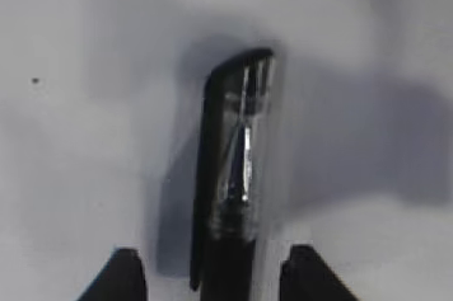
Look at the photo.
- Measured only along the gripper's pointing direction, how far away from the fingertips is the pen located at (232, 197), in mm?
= 7
